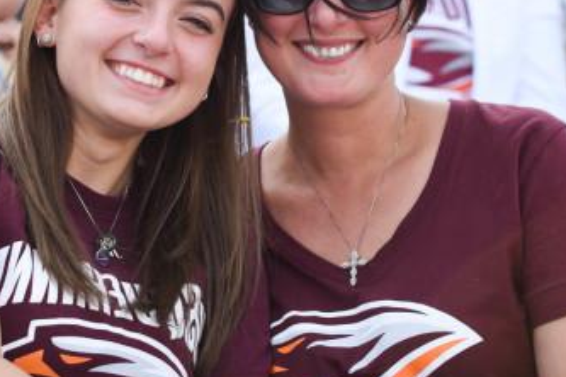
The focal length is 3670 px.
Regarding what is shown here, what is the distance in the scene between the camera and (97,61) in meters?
5.36

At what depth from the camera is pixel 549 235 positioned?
17.5 ft

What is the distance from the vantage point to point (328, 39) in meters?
5.52

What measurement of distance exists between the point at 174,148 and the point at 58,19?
1.08 feet

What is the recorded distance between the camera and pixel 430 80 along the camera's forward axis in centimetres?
805

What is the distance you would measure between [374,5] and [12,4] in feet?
7.21

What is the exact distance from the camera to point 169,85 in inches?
213

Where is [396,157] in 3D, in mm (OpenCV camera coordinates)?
(178, -49, 5723)

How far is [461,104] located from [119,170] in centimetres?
58

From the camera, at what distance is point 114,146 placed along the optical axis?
5507 mm

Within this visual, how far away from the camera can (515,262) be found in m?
5.40

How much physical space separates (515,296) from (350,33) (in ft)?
1.57

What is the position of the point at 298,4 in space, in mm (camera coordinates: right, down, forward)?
(23, -276, 5485)

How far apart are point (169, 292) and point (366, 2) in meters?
0.56

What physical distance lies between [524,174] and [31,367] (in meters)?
0.89

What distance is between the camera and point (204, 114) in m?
5.73

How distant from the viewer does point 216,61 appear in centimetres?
565

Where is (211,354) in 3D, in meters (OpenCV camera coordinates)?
(-0.10, 0.24, 5.35)
